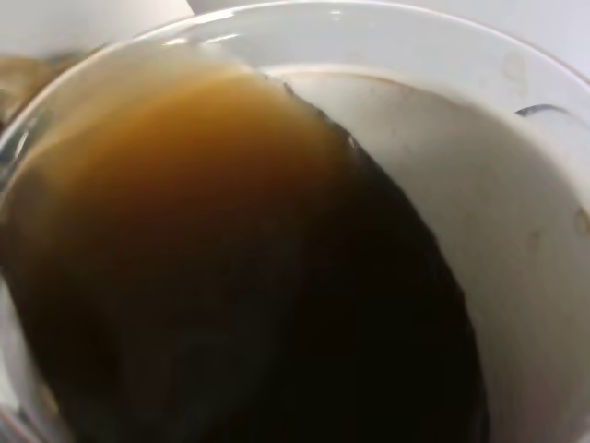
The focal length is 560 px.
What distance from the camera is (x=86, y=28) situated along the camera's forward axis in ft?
1.022

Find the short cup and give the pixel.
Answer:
(525,240)

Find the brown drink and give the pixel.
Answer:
(231,278)

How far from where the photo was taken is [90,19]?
1.032ft
